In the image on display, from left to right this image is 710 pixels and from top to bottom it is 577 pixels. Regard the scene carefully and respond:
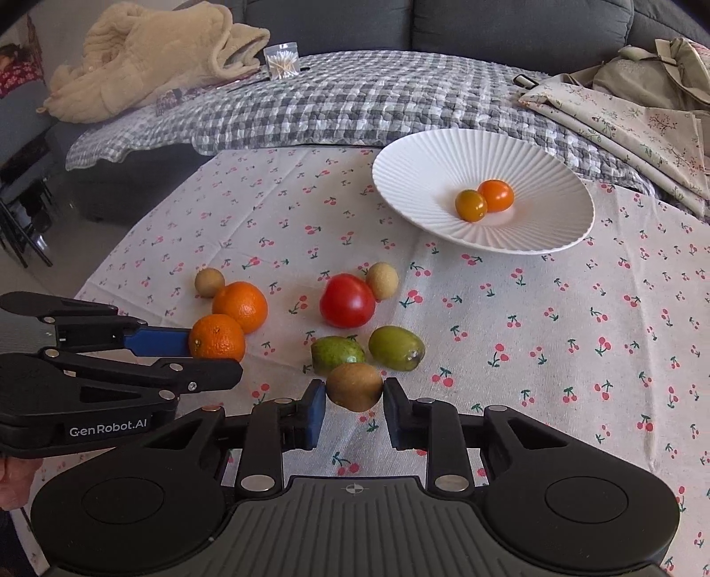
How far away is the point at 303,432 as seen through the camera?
0.093 metres

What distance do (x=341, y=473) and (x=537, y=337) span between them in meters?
0.161

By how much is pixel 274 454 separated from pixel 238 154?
520 millimetres

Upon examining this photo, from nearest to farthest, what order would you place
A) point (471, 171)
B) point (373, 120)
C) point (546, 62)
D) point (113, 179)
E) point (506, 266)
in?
point (506, 266) → point (471, 171) → point (373, 120) → point (546, 62) → point (113, 179)

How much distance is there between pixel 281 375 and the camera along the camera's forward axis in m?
0.221

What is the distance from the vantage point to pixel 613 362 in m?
0.186

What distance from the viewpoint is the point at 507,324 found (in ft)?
0.731

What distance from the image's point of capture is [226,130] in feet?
1.592

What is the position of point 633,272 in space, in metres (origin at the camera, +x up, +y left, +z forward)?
(0.033, -0.262, 0.230)

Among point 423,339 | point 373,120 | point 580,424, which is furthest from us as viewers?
point 373,120

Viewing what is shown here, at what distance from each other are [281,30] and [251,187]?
799mm

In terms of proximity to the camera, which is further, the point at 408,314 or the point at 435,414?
the point at 408,314

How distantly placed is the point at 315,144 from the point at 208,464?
459 mm

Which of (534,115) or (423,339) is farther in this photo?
(534,115)

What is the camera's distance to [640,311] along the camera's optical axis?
0.205m

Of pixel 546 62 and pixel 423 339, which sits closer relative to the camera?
pixel 423 339

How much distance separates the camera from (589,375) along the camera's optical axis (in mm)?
184

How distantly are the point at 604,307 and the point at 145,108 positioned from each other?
1.282 meters

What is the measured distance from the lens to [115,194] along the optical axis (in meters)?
0.819

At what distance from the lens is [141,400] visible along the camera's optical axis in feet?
0.339

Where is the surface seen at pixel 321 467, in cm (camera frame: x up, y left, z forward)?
(-9.4, 2.0, 17.8)

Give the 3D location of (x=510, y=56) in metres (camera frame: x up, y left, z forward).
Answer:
(0.609, -0.374, 0.567)

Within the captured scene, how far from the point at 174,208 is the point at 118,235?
0.945 metres
